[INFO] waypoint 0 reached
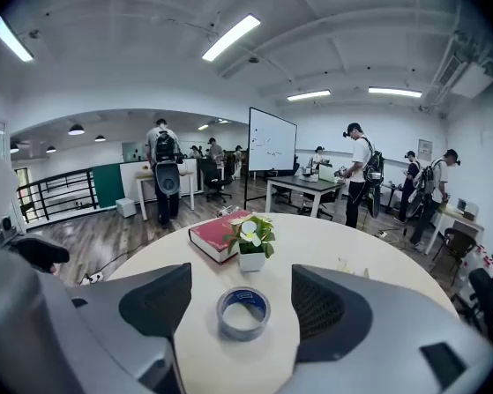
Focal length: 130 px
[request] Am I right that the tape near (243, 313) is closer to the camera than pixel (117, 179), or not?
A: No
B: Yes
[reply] B: Yes
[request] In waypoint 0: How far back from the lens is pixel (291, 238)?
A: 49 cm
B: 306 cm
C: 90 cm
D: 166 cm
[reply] A: 49 cm
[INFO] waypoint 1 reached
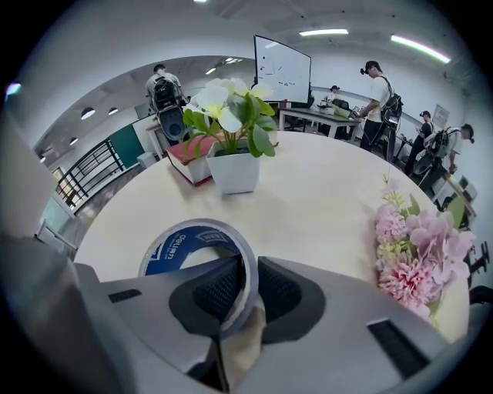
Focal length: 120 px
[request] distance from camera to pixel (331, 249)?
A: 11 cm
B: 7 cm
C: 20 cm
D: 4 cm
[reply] A: 11 cm
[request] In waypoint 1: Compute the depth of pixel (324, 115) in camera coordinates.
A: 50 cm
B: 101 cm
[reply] B: 101 cm
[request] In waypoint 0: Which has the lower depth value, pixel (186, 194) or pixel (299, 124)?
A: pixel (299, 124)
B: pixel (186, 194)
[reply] B: pixel (186, 194)
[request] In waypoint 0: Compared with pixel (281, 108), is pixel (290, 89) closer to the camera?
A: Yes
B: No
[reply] A: Yes
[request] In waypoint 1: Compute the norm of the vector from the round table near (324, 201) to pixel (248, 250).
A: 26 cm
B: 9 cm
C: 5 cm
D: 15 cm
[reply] D: 15 cm
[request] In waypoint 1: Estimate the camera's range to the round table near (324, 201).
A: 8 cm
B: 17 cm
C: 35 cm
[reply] B: 17 cm
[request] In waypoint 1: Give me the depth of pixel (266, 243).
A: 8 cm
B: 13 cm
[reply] B: 13 cm
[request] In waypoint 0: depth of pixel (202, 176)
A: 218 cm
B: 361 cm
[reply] B: 361 cm
